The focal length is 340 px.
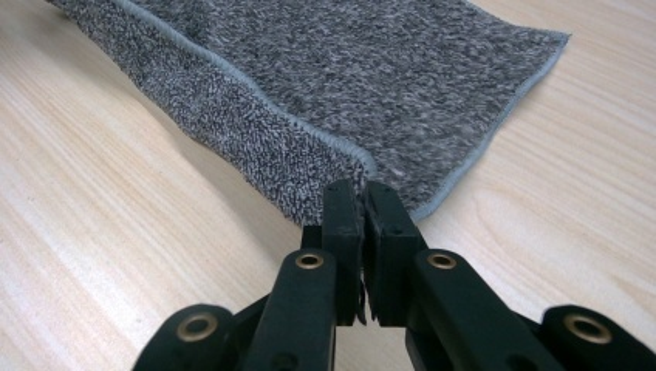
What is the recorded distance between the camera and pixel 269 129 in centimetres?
15.9

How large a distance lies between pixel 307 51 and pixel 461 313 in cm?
19.4

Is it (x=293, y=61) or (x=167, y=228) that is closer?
(x=167, y=228)

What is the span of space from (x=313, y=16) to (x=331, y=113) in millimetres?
90

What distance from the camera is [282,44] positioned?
0.22 meters

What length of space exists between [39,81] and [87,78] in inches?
1.07

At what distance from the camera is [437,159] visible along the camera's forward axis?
0.571ft

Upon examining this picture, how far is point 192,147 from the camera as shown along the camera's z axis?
0.581 ft

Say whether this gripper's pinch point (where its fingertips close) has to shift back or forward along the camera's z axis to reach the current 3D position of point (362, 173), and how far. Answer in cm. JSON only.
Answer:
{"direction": "forward", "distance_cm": 2.8}

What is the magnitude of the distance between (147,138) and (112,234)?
0.180 feet

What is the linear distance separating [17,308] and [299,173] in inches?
4.95

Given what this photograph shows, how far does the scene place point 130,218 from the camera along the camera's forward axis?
15.6 centimetres

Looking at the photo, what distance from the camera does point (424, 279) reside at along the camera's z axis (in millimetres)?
65

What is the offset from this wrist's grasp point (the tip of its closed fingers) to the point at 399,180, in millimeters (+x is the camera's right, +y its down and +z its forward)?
(27, -9, 54)

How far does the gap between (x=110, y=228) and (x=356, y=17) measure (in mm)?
197

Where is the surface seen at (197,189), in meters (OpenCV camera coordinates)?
(-0.064, 0.002, 0.165)

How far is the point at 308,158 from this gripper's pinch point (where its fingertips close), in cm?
4.6

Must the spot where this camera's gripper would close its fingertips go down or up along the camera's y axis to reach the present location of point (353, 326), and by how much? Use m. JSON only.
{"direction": "down", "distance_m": 0.051}

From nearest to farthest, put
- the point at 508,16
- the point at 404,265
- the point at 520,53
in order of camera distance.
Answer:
1. the point at 404,265
2. the point at 520,53
3. the point at 508,16

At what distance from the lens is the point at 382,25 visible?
0.23 metres

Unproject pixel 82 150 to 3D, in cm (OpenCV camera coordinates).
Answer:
(-12.8, -1.8, 17.4)

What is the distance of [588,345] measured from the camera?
0.05 metres

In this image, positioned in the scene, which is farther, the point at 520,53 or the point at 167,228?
the point at 520,53

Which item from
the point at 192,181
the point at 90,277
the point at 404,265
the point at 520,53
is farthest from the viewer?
the point at 520,53

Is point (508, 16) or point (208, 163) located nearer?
point (208, 163)

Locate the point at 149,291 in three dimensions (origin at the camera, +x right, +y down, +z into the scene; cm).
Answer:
(-7.4, 4.4, 14.0)

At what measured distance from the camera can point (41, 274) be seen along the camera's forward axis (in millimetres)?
142
